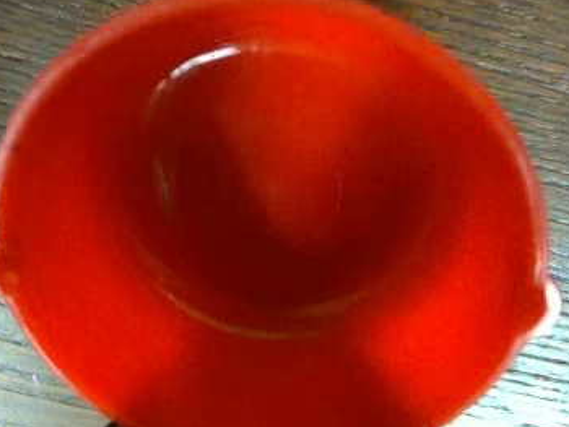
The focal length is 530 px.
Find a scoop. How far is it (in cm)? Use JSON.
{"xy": [264, 254], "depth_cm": 8.2}
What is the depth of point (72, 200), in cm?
7.4
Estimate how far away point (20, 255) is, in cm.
7.0
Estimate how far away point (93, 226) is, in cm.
7.6
